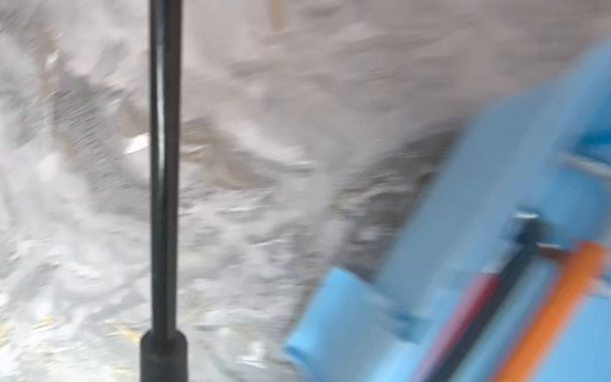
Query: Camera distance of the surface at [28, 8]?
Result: 7.8 inches
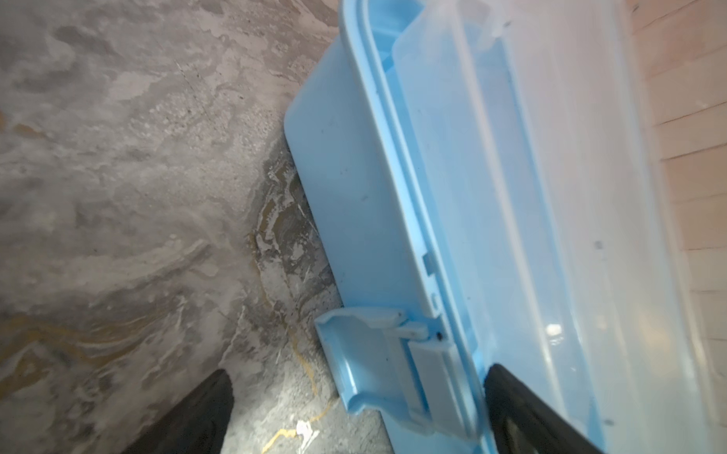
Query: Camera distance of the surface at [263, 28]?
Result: 5.6 inches
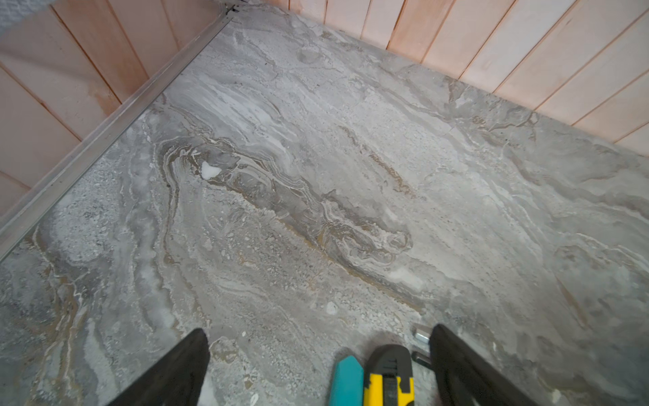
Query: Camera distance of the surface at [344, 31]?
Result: 16.1 inches
